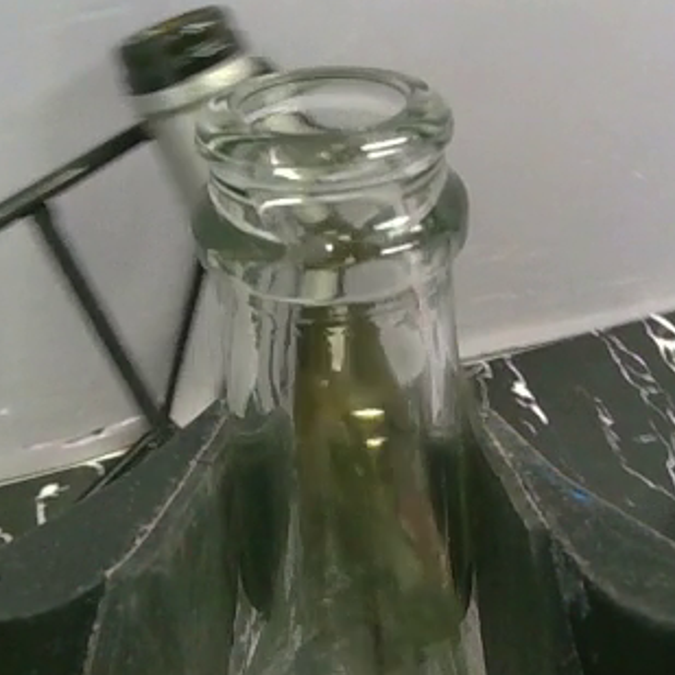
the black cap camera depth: 18.0 cm.
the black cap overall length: 2.5 cm.
